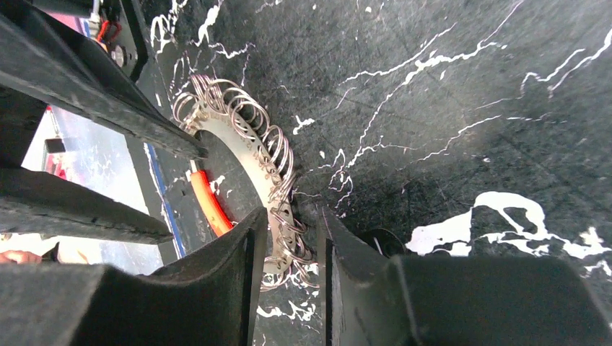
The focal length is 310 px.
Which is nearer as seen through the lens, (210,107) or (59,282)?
(59,282)

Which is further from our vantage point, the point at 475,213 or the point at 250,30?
the point at 250,30

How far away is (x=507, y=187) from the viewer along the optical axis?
10.2 centimetres

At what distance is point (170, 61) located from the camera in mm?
246

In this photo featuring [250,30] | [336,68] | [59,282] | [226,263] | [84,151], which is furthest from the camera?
[84,151]

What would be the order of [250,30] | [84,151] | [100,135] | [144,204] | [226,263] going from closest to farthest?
[226,263] → [250,30] → [144,204] → [100,135] → [84,151]

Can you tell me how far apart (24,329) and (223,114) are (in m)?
0.18

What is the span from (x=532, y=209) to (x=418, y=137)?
0.144 feet

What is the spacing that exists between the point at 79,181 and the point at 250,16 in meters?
0.59

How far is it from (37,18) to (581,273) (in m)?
0.20

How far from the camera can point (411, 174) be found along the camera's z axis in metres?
0.12

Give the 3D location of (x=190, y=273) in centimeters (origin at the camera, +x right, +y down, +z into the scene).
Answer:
(-2.6, 2.2, 7.1)

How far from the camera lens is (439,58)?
0.11m

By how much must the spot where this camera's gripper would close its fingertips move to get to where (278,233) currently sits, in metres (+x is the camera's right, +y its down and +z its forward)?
(-0.008, 0.015, 0.029)

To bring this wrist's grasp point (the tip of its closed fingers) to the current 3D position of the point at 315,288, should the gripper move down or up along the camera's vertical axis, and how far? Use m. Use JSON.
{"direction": "down", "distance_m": 0.046}

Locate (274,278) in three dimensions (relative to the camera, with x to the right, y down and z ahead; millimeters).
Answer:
(-20, 65, 199)

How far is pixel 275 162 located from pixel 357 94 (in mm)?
64

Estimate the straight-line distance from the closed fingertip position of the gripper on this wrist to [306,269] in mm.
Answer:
47

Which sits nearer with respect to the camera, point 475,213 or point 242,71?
point 475,213

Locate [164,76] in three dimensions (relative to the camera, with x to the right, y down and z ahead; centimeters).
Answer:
(-11.7, -8.2, 25.7)

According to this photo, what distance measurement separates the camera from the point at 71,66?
4.14 inches

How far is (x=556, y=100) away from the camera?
0.294 ft

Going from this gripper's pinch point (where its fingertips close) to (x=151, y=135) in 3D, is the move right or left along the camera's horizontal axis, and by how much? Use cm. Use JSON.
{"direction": "left", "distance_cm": 4.4}

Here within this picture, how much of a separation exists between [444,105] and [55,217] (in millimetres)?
133

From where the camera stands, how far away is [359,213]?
14.5 cm

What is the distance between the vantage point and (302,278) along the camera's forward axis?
183mm

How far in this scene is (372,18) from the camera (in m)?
0.12
